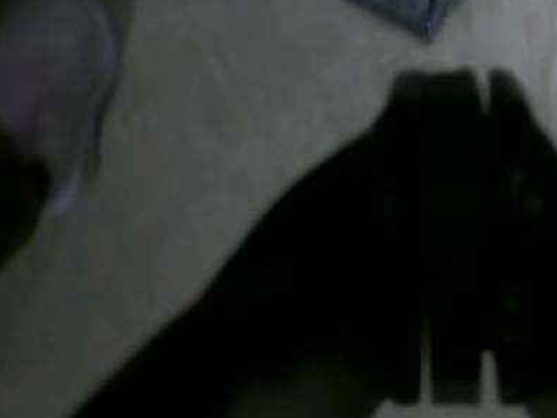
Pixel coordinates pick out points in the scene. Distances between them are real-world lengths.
* **direct distance the point at x=285, y=87–the point at x=10, y=99:** 24.2 cm
* **the point at x=177, y=109 distance from the point at x=16, y=401:** 46.3 cm
* **the point at x=44, y=354 camera range:** 99.4 cm
* **the point at x=101, y=107 vs the point at x=16, y=401 closest:** The point at x=101, y=107
* **the point at x=44, y=354 / the point at x=101, y=107 distance:** 33.6 cm
* **the point at x=218, y=181 camera distance:** 81.3 cm
